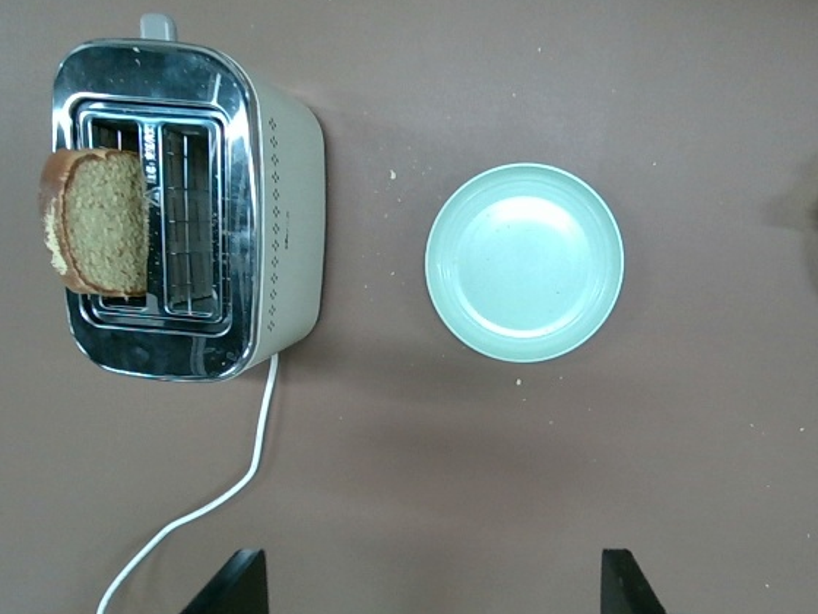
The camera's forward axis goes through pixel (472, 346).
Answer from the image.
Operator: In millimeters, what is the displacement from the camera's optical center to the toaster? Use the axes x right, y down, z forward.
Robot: (-154, -114, 470)
